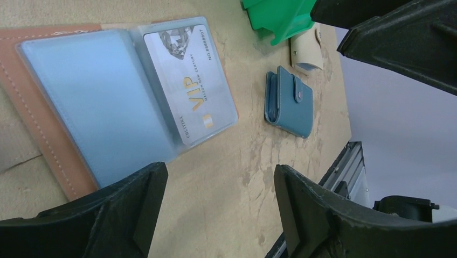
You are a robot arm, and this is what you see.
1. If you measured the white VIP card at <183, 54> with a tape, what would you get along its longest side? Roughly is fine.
9 cm
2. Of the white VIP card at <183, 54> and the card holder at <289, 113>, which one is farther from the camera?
the card holder
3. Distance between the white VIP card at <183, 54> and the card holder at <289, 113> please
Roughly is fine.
17 cm
